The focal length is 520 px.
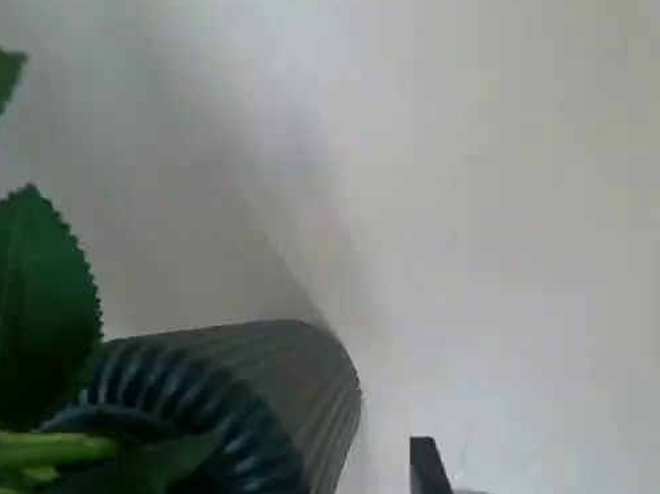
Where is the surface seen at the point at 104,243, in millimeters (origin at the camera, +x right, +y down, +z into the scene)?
(-136, -2, 319)

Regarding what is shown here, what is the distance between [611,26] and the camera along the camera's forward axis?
31.1cm

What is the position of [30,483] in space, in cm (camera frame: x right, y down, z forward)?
(-6.2, 4.9, 10.6)

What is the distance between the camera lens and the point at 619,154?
307 millimetres

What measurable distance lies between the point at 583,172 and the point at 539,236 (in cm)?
4.7

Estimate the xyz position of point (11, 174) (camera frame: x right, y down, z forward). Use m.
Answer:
(-0.194, -0.044, 0.325)

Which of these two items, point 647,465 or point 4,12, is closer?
point 647,465

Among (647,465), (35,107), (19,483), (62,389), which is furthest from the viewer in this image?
(35,107)

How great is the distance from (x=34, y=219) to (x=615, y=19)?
13.14 inches

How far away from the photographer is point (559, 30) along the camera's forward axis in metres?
0.313

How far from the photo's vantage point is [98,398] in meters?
0.149

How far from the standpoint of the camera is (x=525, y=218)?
1.008 feet

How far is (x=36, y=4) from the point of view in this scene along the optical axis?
33.2cm

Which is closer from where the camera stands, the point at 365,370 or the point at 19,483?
the point at 19,483

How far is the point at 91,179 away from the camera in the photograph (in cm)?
32.2

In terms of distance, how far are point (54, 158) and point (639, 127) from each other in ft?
1.168

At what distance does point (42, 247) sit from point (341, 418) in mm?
155

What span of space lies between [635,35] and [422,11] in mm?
129

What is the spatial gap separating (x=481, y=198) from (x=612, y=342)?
11.8cm

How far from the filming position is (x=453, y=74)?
315 millimetres

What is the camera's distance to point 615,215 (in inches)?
12.00

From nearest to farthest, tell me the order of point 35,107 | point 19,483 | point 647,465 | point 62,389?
point 19,483, point 62,389, point 647,465, point 35,107
